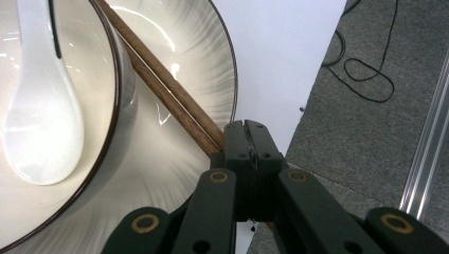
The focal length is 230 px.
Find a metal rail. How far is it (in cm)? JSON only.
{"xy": [429, 143], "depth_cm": 87.0}
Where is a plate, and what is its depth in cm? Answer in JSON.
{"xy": [175, 52], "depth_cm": 15.0}
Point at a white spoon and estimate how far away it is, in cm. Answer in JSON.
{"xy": [42, 106], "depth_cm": 11.2}
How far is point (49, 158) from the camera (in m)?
0.12
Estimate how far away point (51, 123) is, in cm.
11.6
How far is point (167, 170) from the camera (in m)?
0.14
